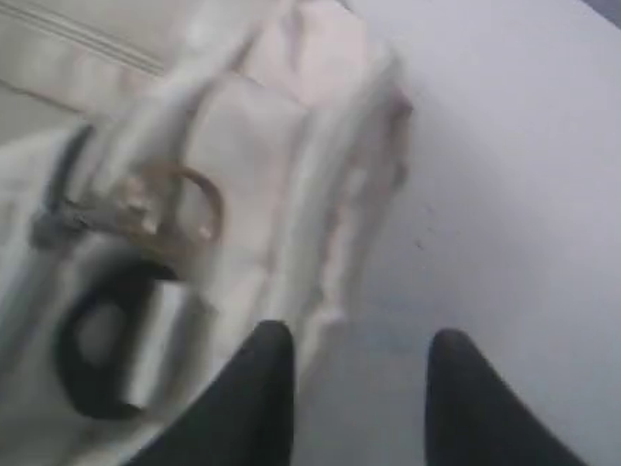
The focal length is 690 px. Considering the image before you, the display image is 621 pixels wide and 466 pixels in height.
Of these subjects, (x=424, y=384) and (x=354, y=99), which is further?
(x=424, y=384)

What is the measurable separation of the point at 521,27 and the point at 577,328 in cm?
19.5

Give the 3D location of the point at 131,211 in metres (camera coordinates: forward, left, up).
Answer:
(0.203, 0.050, 0.006)

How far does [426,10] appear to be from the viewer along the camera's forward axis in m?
0.431

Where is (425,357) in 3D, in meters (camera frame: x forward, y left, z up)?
(0.367, -0.061, -0.066)

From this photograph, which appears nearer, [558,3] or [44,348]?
[44,348]

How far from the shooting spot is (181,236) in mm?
207

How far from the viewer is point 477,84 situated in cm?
42.1

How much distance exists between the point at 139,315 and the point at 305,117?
2.95 inches

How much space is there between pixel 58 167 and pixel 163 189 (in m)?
0.028

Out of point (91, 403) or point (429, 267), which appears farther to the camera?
point (429, 267)

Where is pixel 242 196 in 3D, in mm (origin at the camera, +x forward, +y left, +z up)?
(209, 20, 11)

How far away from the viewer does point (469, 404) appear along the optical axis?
91 millimetres

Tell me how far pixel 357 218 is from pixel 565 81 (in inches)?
11.23

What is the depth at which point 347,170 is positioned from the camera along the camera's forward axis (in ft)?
0.670

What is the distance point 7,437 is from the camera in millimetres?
189

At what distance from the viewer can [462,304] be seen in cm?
37.9

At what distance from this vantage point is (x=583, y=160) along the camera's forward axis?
1.367 ft

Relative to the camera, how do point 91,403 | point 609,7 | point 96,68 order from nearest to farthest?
point 91,403 < point 96,68 < point 609,7

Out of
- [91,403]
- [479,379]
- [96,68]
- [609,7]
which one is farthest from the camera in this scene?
[609,7]

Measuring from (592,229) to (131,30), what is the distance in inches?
10.97

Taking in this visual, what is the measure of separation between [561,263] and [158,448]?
1.159 ft

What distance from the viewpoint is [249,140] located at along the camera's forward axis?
213mm
